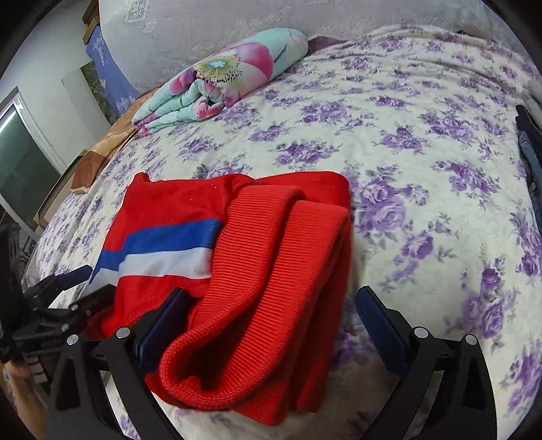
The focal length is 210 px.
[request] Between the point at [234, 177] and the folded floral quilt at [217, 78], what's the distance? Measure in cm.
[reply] 28.8
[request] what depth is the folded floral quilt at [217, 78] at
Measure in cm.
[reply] 27.8
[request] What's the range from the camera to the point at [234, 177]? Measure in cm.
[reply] 12.0
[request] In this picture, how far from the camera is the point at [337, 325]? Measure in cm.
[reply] 9.2
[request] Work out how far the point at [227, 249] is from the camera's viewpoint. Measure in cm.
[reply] 9.7
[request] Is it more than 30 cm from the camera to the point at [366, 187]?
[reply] nope
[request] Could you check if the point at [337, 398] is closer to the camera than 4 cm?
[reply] nope
